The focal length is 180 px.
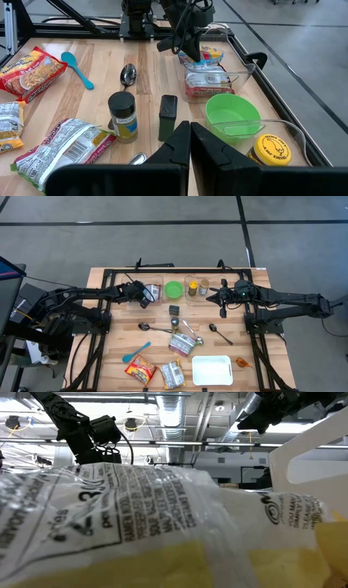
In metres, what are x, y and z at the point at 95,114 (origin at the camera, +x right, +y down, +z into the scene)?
(-0.179, 0.035, 0.401)

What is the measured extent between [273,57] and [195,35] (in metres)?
2.46

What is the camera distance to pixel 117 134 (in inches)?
13.35

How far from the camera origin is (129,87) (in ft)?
1.55

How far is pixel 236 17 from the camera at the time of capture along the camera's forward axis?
3.41 m

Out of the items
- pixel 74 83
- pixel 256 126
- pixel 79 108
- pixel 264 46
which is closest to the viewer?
pixel 256 126

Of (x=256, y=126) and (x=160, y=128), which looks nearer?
(x=160, y=128)

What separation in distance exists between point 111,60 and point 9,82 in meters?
0.25

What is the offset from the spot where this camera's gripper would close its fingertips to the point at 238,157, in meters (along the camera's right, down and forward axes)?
(0.012, 0.002, -0.046)

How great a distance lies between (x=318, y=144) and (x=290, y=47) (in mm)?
1793

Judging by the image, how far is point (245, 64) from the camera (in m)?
0.57

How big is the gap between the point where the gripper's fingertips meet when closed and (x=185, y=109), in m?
0.33

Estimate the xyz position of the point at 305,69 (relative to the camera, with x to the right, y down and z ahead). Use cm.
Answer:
(173.4, -39.5, 231.2)

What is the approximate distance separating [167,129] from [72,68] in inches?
14.20

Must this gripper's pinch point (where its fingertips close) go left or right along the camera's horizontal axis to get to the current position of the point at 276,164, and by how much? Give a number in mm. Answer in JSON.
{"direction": "right", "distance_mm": 126}

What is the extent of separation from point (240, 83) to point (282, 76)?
81.96 inches

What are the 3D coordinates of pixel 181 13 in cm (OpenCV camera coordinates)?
(1.7, -20.2, 41.1)

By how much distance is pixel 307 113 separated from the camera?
1.74 m

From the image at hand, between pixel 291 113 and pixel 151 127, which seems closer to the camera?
pixel 151 127

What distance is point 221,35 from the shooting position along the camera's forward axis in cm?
69.8

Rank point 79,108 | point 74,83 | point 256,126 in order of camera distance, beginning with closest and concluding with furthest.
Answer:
point 256,126 < point 79,108 < point 74,83

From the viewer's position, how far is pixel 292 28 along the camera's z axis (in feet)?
10.79

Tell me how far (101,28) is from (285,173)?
0.72 m

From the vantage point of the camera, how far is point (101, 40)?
0.63 metres

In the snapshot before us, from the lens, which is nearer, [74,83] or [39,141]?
[39,141]

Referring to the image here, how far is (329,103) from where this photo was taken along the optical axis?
187.7cm

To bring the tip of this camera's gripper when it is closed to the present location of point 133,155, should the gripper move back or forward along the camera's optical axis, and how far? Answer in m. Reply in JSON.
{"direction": "forward", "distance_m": 0.232}
